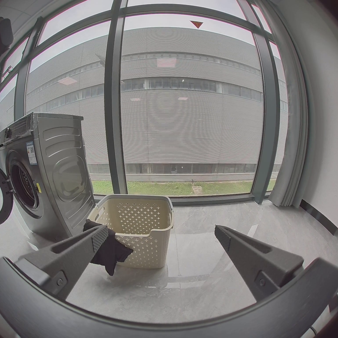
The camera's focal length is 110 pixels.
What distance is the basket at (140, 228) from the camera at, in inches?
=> 27 in.
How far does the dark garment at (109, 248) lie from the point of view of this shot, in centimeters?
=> 38 cm.
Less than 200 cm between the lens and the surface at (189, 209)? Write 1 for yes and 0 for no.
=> 1
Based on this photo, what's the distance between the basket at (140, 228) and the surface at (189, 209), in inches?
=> 21 in.
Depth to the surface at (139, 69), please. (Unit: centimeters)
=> 73 cm.
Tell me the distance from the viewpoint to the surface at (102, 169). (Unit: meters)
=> 0.99 m.
